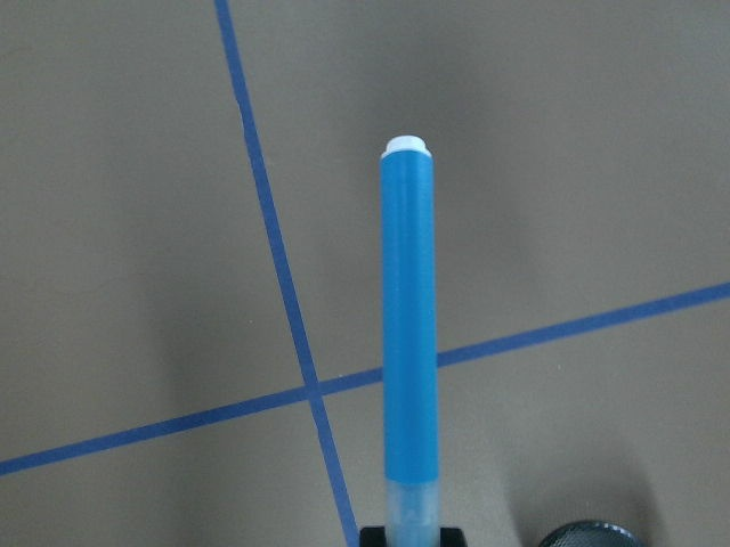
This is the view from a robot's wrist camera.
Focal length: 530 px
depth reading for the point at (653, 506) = 0.348m
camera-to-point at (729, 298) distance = 0.346m
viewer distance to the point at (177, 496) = 0.386m
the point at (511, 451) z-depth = 0.359m
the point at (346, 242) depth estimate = 0.376m
